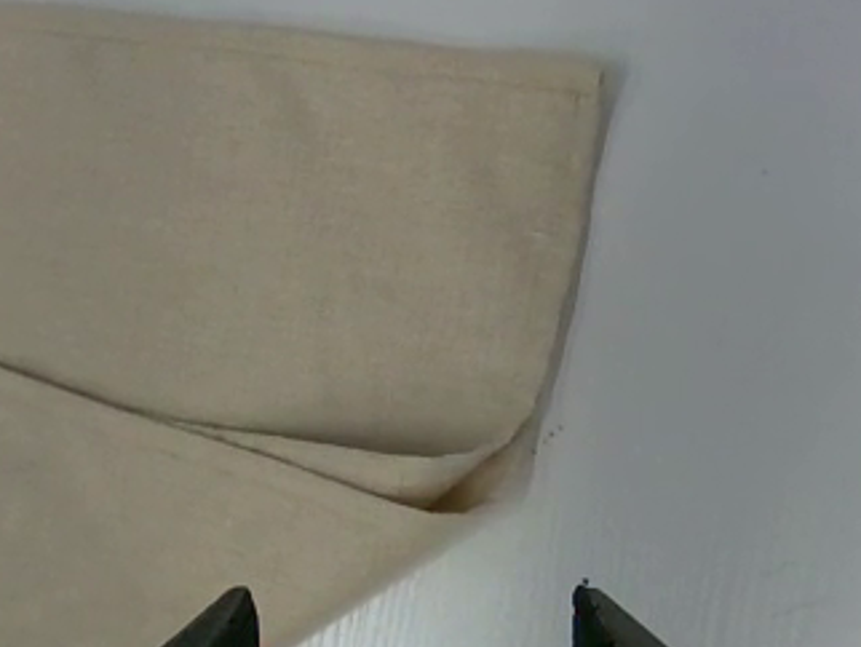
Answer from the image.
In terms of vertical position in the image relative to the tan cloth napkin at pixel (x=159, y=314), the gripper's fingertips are further down.
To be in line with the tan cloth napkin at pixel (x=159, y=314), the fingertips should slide 100 millimeters to the left.
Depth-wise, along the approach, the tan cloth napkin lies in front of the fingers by 226 millimeters.
